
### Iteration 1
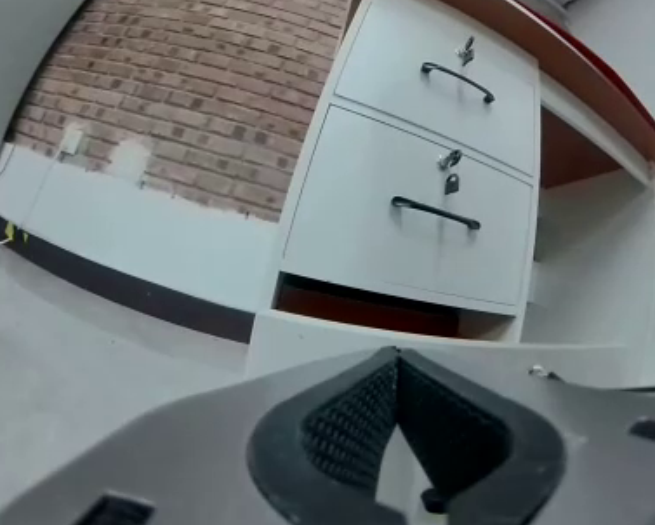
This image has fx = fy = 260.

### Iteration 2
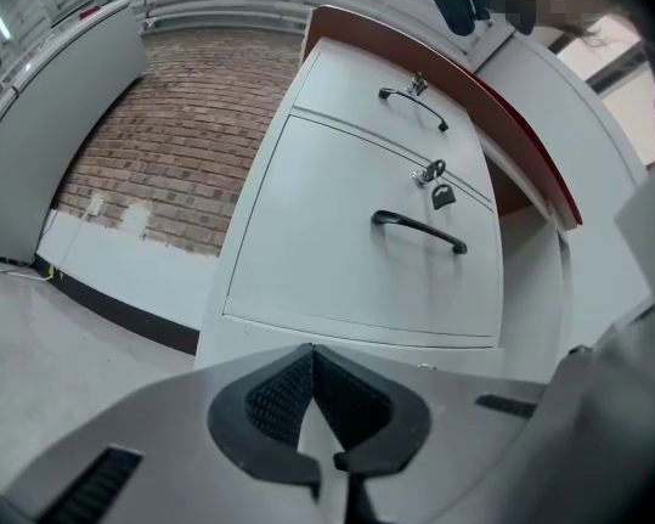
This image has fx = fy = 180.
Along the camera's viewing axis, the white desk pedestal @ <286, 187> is 13.1 cm out.
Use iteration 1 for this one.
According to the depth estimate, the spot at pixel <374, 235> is 26.6 cm from the camera.
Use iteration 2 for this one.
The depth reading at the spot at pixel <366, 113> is 17.0 cm.
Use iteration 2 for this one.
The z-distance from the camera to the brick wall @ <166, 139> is 57.9 cm.
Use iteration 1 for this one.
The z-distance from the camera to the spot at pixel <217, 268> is 76.5 cm.
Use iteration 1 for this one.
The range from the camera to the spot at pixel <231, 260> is 77.5 cm.
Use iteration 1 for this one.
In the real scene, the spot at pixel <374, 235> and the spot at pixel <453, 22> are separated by 36.1 cm, point to point.
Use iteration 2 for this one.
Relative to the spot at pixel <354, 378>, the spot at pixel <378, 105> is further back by 11.1 cm.
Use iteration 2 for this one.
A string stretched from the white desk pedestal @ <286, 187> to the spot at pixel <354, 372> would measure 12.8 cm.
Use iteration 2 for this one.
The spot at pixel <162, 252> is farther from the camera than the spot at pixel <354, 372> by 46.1 cm.
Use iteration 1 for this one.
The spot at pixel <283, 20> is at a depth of 77.2 cm.
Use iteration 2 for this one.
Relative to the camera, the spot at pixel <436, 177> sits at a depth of 15.6 cm.
